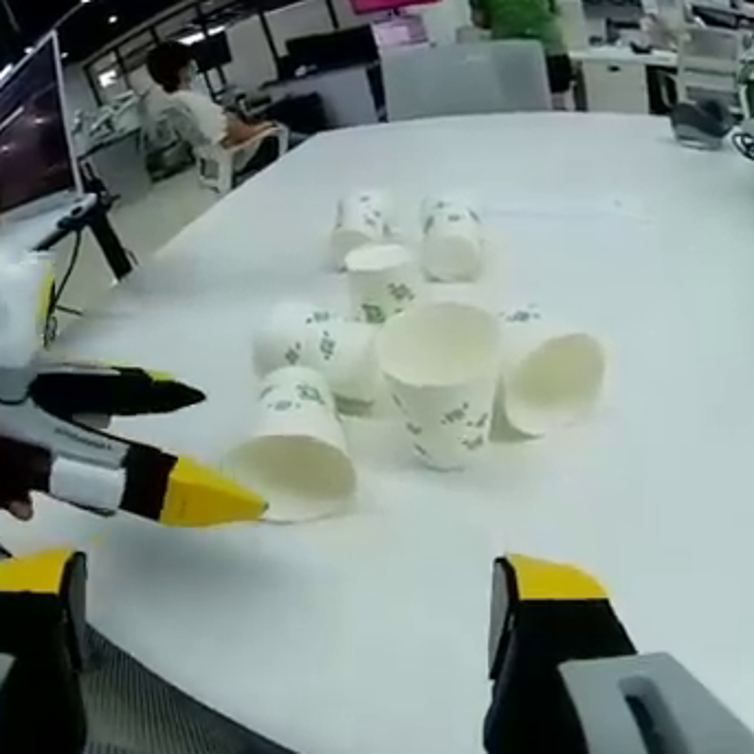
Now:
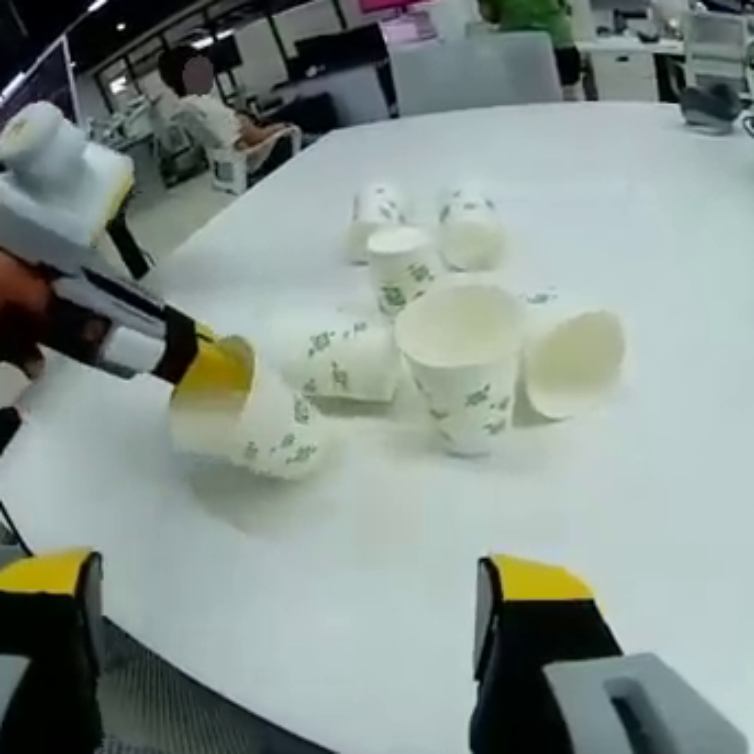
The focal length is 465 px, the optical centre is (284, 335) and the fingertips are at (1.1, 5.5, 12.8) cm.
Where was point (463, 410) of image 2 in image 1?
[440, 427]
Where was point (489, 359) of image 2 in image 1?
[467, 378]
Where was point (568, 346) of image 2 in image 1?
[547, 366]
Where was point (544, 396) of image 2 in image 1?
[522, 413]
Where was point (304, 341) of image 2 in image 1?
[281, 350]
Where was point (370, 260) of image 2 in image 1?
[351, 271]
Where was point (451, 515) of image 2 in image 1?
[428, 528]
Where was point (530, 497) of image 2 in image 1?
[506, 512]
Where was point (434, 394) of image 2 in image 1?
[411, 411]
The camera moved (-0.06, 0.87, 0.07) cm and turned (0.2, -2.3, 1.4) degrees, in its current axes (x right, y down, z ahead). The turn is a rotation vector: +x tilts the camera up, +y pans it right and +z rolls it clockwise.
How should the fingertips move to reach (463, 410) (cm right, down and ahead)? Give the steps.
Same point in image 1: (440, 427)
Lens distortion: small
Without the rotation = (440, 427) rotated by (-0.2, 2.3, -1.4) degrees = (463, 426)
Parallax in y = 426 - 410 = 16 px
Pixels from centre = 426 - 335 = 91 px
Depth = (focal length * move down - pixels from centre * move ahead) / parallax = (465 * 0.87 - 91 * 0.07) / 16 = (404.55 - 6.37) / 16 = 398.18 / 16 = 24.9 cm
Right of the camera ≈ 10.2 cm
Down from the camera ≈ 4.3 cm
Offset = (right, down, depth) - fingertips = (10.2, 4.3, 24.9) - (1.1, 5.5, 12.8) = (9.1, -1.2, 12.1) cm
Between the fingers? no
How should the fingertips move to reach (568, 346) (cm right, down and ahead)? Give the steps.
Same point in image 1: (547, 366)
Lens distortion: too large to triangulate
Estimated depth ≈ 23.6 cm
Right of the camera ≈ 16.6 cm
Down from the camera ≈ 0.6 cm
Offset = (right, down, depth) - fingertips = (16.6, 0.6, 23.6) - (1.1, 5.5, 12.8) = (15.5, -4.9, 10.8) cm
Between the fingers? no
